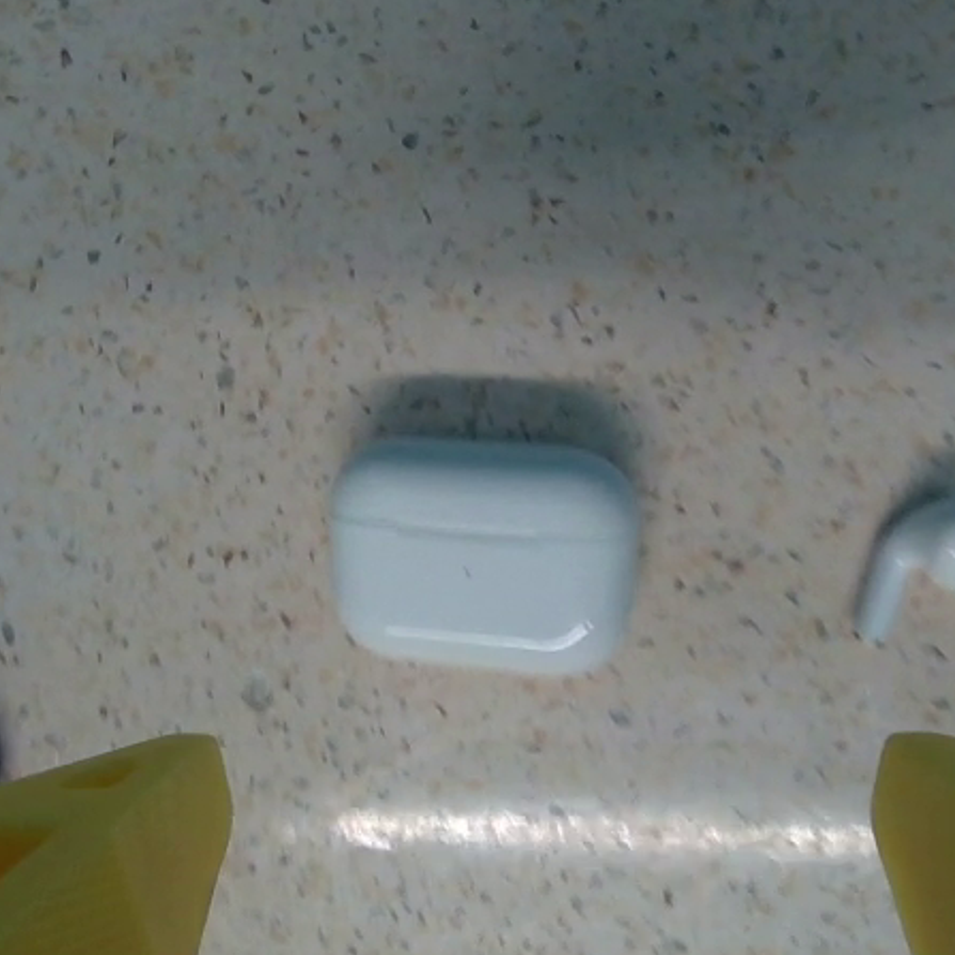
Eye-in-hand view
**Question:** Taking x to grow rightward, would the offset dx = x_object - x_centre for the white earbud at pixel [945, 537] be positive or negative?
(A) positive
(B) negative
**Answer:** A

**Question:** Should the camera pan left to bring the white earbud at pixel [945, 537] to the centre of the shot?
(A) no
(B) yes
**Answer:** A

